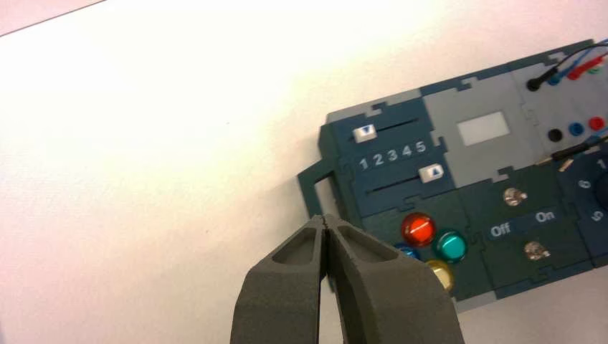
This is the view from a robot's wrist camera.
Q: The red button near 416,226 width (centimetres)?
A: About 3.1cm
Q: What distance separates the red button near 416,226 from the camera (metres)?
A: About 0.289m
